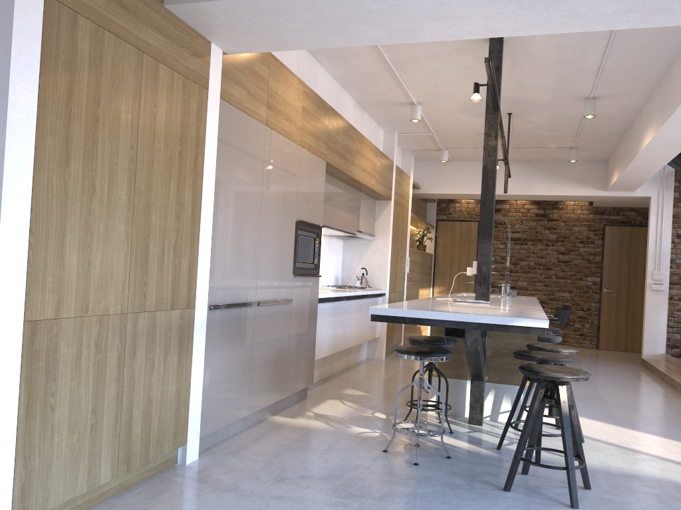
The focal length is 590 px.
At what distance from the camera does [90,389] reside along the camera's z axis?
239 cm

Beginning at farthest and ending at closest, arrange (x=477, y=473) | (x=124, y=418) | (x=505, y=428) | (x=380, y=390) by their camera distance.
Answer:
1. (x=380, y=390)
2. (x=505, y=428)
3. (x=477, y=473)
4. (x=124, y=418)

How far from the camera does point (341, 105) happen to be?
5763 mm

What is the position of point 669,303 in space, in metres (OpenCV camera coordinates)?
(4.52, 0.54, 8.10)

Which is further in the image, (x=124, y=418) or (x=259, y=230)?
(x=259, y=230)

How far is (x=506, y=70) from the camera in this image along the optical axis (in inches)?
198

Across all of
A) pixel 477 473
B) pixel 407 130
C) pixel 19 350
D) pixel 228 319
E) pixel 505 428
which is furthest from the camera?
pixel 407 130

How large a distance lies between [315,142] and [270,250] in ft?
3.83

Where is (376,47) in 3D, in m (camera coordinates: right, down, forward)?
(0.29, -1.72, 4.69)

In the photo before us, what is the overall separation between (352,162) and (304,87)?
135 cm

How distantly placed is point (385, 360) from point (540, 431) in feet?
12.8

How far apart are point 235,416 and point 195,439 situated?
0.46 meters

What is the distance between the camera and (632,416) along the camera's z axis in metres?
4.93

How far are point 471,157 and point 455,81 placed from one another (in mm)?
3473

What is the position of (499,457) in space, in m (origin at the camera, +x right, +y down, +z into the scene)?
(0.96, 1.17, 3.56)

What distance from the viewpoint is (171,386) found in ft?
9.67

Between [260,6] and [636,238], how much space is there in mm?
8929

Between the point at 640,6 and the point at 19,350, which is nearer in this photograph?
the point at 19,350

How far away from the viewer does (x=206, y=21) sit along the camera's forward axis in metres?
2.88

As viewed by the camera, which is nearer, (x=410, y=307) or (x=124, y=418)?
(x=124, y=418)

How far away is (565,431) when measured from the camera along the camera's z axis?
2917 mm

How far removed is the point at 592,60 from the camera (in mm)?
4694

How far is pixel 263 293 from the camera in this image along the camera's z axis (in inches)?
154
